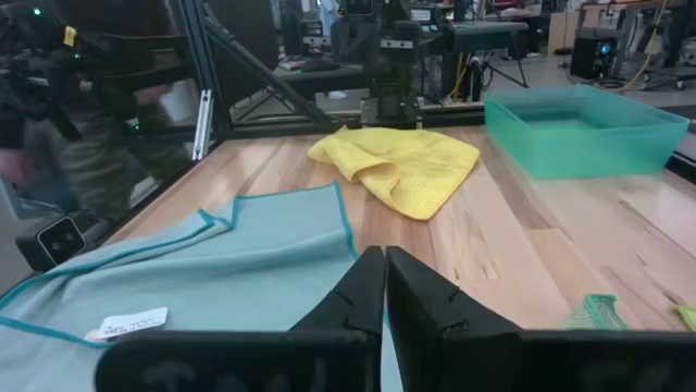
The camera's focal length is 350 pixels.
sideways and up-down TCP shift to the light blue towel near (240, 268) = Left by 122 mm, down by 138 mm
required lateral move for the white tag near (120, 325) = Left
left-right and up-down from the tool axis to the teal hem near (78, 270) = Left by 288 mm, down by 139 mm
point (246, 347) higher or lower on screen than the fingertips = Lower
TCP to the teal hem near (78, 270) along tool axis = 214 mm
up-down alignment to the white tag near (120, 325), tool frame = Down by 153 mm
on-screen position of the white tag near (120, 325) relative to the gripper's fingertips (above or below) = Below
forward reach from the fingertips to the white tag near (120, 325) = 150 mm
